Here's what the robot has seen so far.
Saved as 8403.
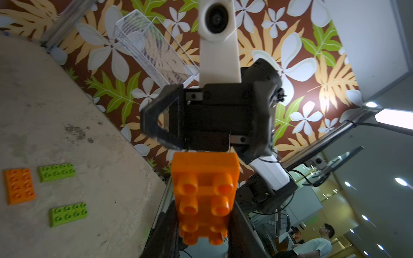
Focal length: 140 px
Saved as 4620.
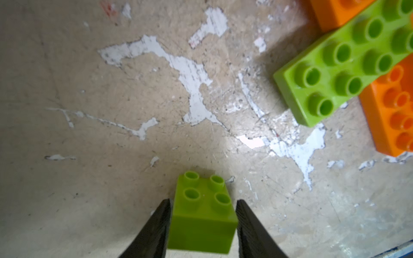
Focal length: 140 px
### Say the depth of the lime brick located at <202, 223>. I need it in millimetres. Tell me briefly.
66 mm, roughly.

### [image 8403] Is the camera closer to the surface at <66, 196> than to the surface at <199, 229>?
no

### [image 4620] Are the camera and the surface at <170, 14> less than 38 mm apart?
no

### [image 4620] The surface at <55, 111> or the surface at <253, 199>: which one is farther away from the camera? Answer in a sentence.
The surface at <253, 199> is further away.

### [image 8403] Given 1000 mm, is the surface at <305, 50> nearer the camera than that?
yes

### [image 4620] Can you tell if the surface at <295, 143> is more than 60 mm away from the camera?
yes

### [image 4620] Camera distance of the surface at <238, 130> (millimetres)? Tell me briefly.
Roughly 92 mm from the viewpoint.

